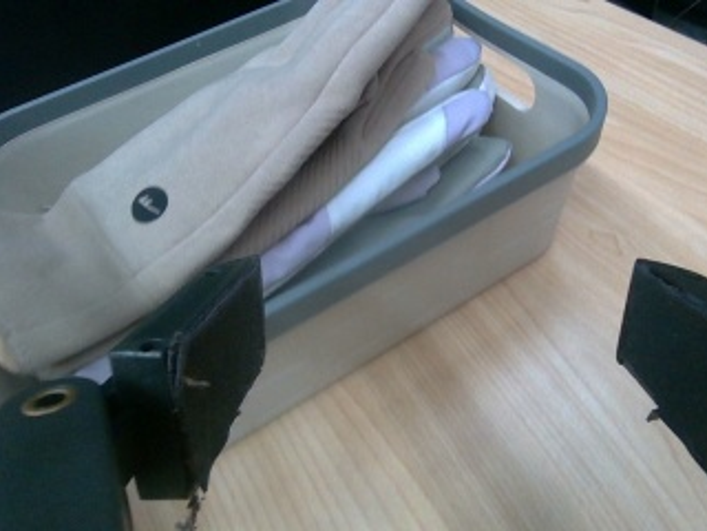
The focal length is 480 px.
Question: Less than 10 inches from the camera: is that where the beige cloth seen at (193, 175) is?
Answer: yes

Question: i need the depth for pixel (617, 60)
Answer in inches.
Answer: roughly 13.3 inches

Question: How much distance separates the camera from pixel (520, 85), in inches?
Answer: roughly 9.8 inches

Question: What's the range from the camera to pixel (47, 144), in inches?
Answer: roughly 10.7 inches

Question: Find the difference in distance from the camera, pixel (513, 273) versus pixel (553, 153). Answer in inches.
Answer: roughly 2.8 inches

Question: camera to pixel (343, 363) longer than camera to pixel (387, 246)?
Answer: yes

